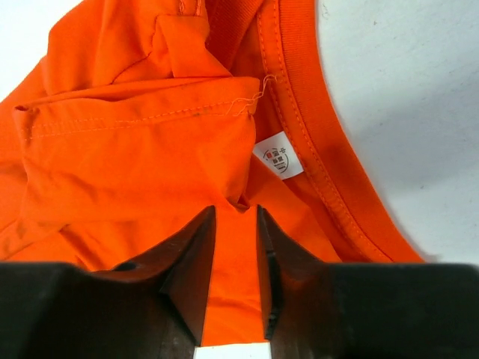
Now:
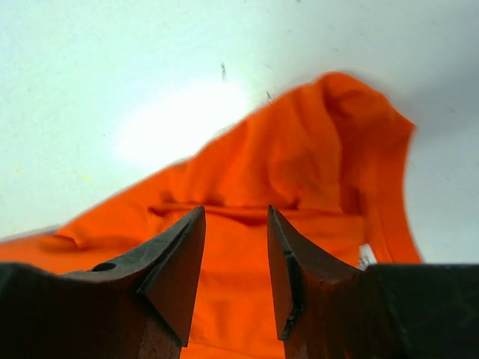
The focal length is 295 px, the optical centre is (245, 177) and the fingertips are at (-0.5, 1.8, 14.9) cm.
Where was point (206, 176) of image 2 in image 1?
[74, 54]
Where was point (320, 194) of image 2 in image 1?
[199, 50]
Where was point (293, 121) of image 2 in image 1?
out of view
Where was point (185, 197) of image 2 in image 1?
[55, 88]
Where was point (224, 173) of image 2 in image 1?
[94, 48]
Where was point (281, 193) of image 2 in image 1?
[157, 62]
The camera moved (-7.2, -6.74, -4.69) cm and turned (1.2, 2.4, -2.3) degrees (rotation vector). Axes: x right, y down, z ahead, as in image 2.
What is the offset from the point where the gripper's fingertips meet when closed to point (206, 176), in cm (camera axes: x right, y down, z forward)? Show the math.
Same point in image 1: (74, 54)
Lens distortion: small
With the camera's turn undone = (74, 54) rotated by (-1.2, -2.4, 2.3) degrees = (64, 51)
Disparity in x = 64 - 206 = -142 px
Pixels from centre = 64 - 245 = -181 px
Depth = (focal length * move right - pixels from centre * move ahead) / disparity = (295 * (-7.2) - (-181) * (-4.69)) / (-142) = (-2124 - 848.89) / (-142) = -2972.89 / (-142) = 20.9 cm
Right of the camera = (x - centre x) * depth / focal length = (206 - 245) * 20.9 / 295 = -2.8 cm
Down from the camera = (y - centre y) * depth / focal length = (176 - 177) * 20.9 / 295 = -0.1 cm
From the fingertips = (right, down, depth) - fingertips = (-2.8, -0.1, 20.9) - (-0.5, 1.8, 14.9) = (-2.3, -1.9, 6.0) cm
Would the fingertips close on that exact spot? no
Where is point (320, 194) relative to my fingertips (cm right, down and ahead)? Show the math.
Same point in image 1: (199, 50)
Lens distortion: small
With the camera's turn undone = (199, 50) rotated by (-1.2, -2.4, 2.3) degrees = (192, 54)
Disparity in y = 54 - 194 = -140 px
Pixels from centre = 54 - 177 = -123 px
Depth = (focal length * move down - pixels from centre * move ahead) / disparity = (295 * (-6.74) - (-123) * (-4.69)) / (-140) = (-1988.3 - 576.87) / (-140) = -2565.17 / (-140) = 18.3 cm
Right of the camera = (x - centre x) * depth / focal length = (320 - 245) * 18.3 / 295 = 4.7 cm
Down from the camera = (y - centre y) * depth / focal length = (194 - 177) * 18.3 / 295 = 1.1 cm
From the fingertips = (right, down, depth) - fingertips = (4.7, 1.1, 18.3) - (-0.5, 1.8, 14.9) = (5.2, -0.7, 3.4) cm
Would the fingertips close on that exact spot? no
